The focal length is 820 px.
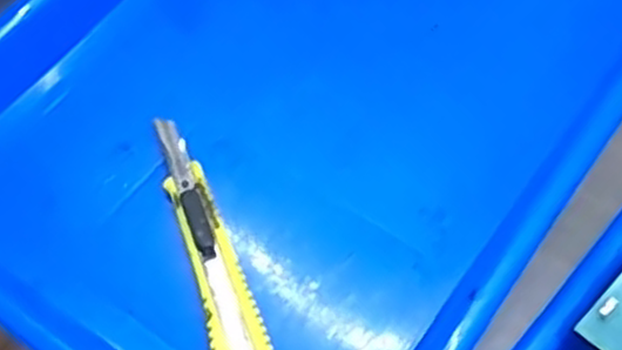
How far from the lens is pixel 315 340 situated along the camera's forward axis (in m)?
0.312

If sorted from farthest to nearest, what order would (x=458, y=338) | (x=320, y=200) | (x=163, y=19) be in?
(x=163, y=19), (x=320, y=200), (x=458, y=338)

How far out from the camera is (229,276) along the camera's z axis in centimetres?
32.3

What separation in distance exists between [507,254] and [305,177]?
107mm

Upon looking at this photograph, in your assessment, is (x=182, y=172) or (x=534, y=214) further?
(x=182, y=172)

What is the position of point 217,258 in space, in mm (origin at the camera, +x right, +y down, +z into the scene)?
(-37, 34, 327)

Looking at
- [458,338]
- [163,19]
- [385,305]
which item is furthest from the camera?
[163,19]

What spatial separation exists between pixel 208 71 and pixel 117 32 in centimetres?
4.8

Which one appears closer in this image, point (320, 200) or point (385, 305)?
point (385, 305)

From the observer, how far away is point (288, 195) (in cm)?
36.0

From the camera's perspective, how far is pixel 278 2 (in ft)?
1.382

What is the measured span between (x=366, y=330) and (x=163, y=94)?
15.1 cm

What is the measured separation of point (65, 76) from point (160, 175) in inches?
3.18

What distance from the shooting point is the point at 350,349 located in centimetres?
31.1

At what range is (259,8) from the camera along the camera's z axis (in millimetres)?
419

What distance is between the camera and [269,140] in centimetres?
38.4

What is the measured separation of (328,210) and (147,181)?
0.078 meters

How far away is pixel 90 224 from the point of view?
0.342m

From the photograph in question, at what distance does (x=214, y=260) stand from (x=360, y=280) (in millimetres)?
60

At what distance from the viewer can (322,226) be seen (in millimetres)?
348

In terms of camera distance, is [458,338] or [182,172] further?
[182,172]

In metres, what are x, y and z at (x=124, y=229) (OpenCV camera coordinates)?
(-0.076, 0.022, 0.338)

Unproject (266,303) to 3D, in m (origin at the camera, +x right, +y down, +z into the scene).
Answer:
(-0.017, 0.050, 0.318)
